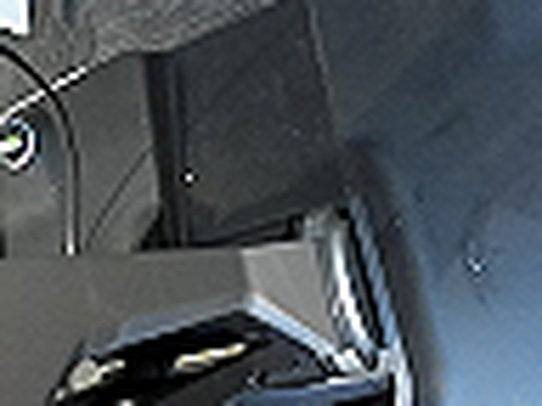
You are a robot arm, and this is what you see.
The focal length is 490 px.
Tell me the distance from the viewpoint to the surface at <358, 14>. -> It's roughly 44.5 cm from the lens.
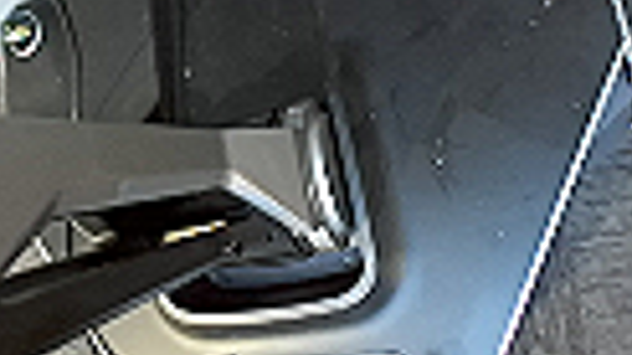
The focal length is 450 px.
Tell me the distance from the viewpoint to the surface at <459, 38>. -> It's roughly 38.1 cm from the lens.
